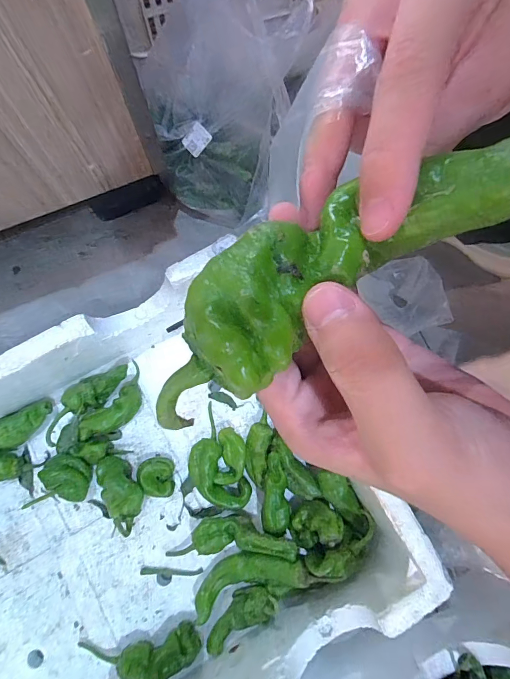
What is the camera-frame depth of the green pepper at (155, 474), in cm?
49.7
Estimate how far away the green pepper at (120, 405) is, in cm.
51.3
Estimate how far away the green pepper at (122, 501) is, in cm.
48.8
